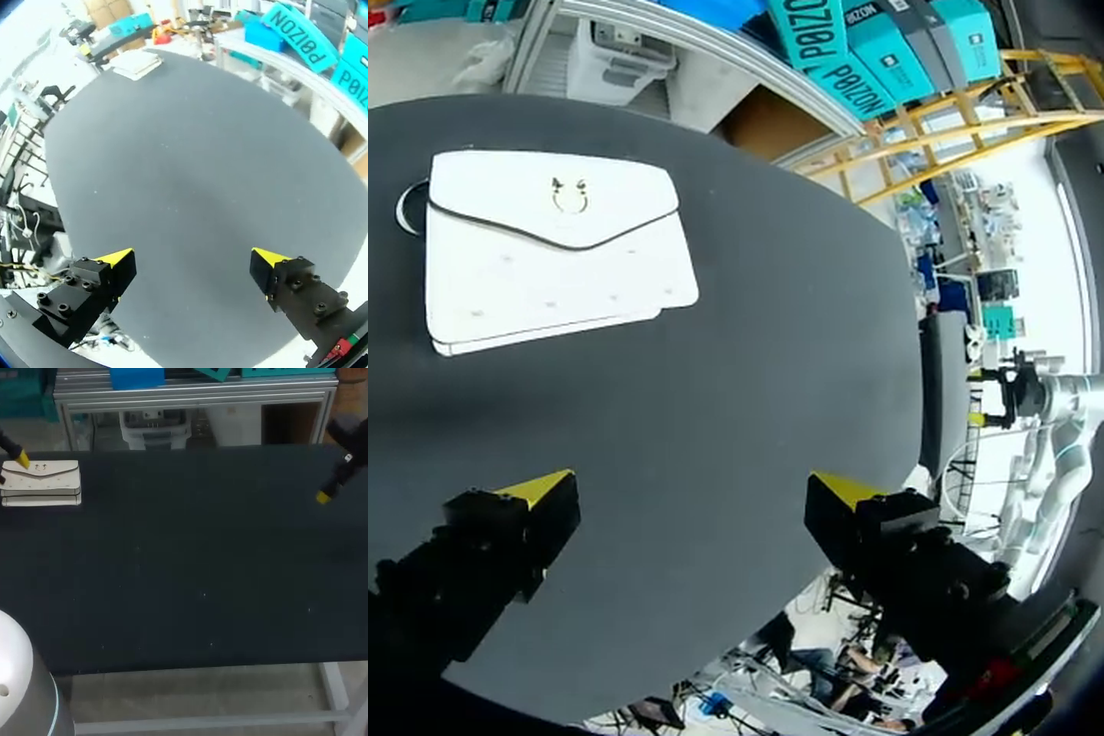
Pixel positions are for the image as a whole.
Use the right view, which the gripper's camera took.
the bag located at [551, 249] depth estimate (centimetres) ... 21
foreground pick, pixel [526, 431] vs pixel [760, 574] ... pixel [526, 431]
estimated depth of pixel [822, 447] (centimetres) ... 49
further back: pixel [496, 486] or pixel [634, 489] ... pixel [634, 489]
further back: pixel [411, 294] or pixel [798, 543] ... pixel [798, 543]
